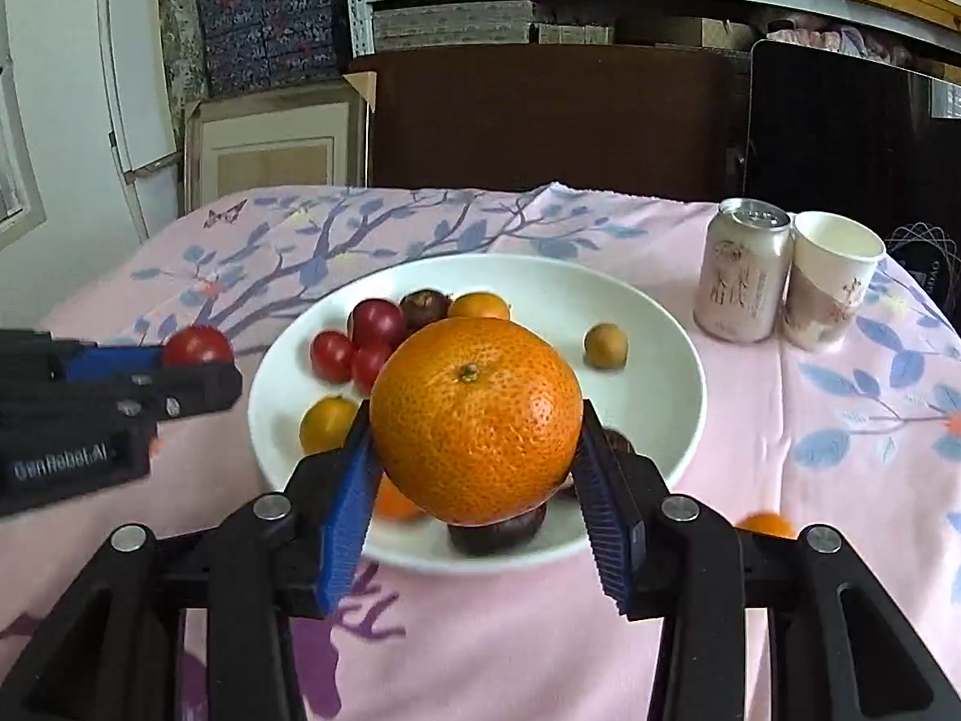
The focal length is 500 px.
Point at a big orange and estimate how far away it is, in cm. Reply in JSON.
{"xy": [477, 408], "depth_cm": 9.2}
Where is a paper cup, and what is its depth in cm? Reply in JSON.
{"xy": [834, 258], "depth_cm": 26.1}
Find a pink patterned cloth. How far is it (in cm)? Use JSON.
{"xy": [513, 680], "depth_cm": 15.3}
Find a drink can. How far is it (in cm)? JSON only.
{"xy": [749, 236], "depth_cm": 29.2}
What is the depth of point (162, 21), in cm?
114.0
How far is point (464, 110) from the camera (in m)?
1.11
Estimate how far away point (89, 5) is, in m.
0.89
